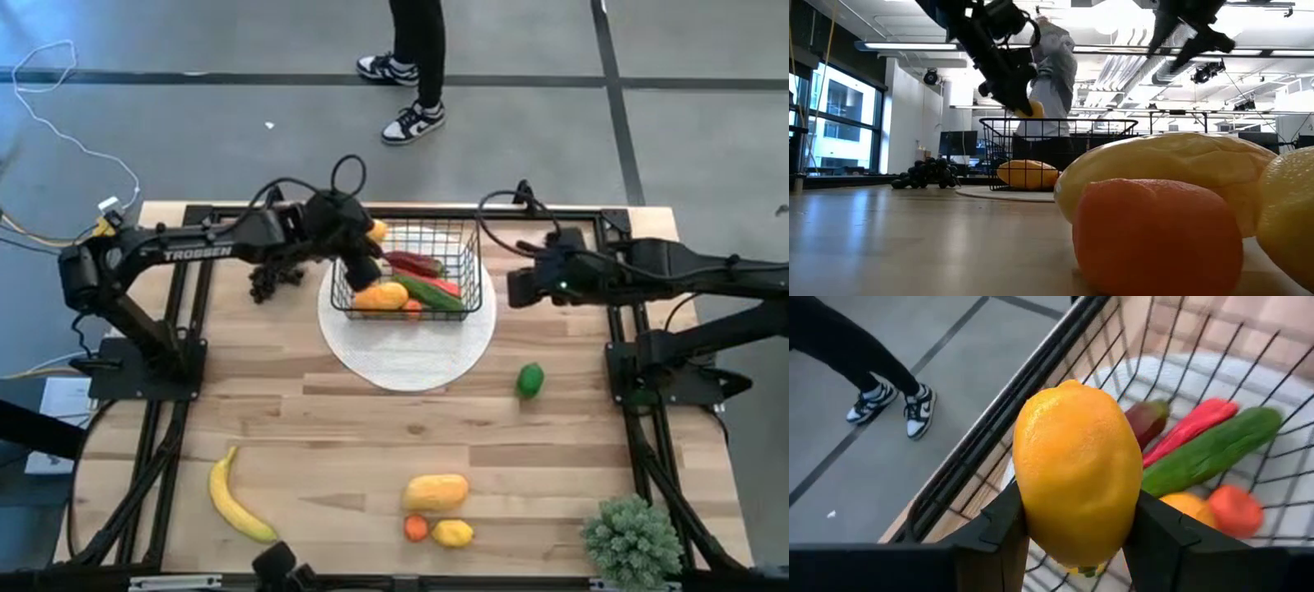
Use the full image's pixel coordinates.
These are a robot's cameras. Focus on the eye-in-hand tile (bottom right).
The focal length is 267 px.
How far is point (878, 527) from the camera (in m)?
1.225
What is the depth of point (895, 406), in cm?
149.5
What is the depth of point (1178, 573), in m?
0.063
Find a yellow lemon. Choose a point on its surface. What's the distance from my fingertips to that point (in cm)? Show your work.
Where the fingertips would meet: pixel (1078, 492), depth ≈ 11.0 cm
Yellow lemon: pixel (1076, 472), depth ≈ 7.6 cm
Forward = object depth - fingertip depth = 7.6 - 11.0 = -3.4 cm
Right of the fingertips ≈ -0.4 cm
Down from the fingertips ≈ -1.2 cm
Straight-line distance = √(forward² + right² + down²) = √((-3.4)² + (-0.4)² + (-1.2)²) = 3.6 cm
